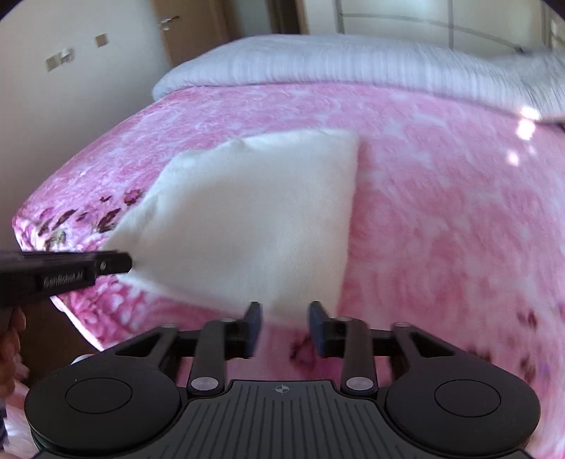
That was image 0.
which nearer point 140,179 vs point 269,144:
Point 269,144.
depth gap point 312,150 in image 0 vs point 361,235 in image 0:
2.3in.
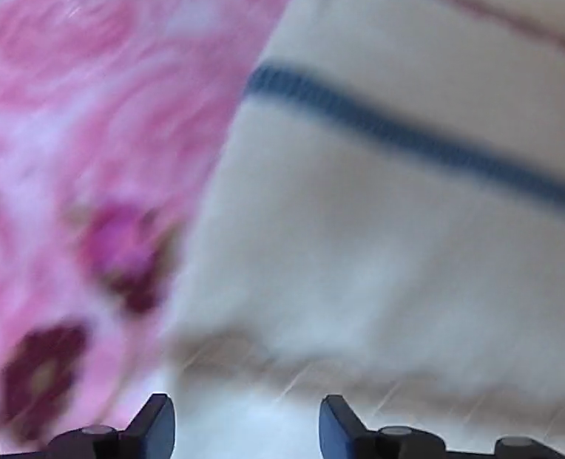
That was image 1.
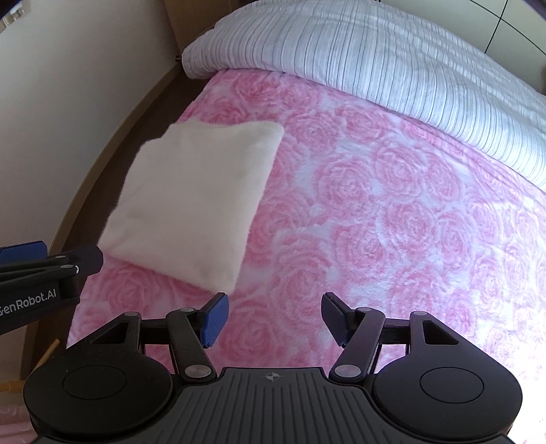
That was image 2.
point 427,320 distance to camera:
3.1in.
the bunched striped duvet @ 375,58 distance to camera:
13.5in.
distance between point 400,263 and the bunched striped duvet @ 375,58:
14.3in.
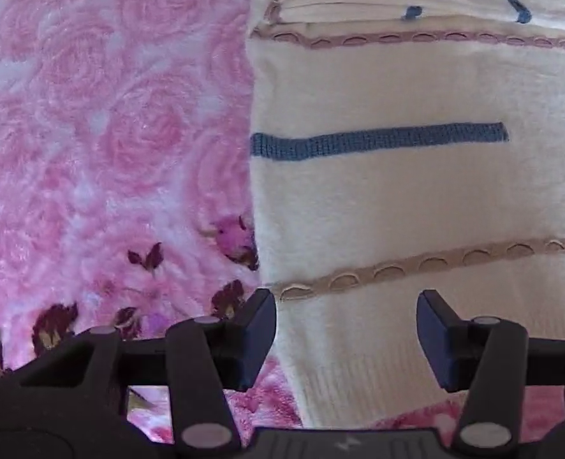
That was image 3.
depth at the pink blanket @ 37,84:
16.5in.
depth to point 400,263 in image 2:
11.9in.
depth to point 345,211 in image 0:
9.2in.
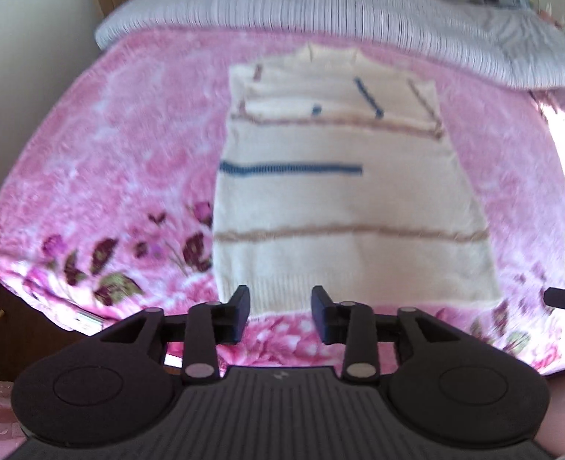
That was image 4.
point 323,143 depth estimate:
17.7in.
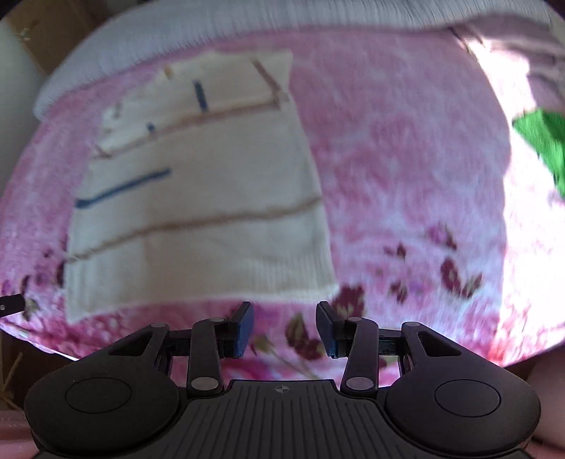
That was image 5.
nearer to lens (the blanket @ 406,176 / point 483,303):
Point 483,303.
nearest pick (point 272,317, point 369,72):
Point 272,317.
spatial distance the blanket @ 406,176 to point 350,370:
14.3in.
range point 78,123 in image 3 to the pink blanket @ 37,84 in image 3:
3.0in.
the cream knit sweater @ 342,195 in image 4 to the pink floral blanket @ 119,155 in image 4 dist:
15.9in.
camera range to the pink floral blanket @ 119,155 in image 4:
17.0in.
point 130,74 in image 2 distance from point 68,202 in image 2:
33.1in.
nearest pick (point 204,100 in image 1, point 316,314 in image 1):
Point 316,314 in image 1.
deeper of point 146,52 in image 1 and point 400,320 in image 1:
Point 146,52 in image 1.
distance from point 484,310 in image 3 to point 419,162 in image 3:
5.3in.
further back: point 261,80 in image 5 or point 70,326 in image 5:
Point 261,80 in image 5.
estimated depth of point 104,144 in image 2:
47.3in.
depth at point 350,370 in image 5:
2.5in.
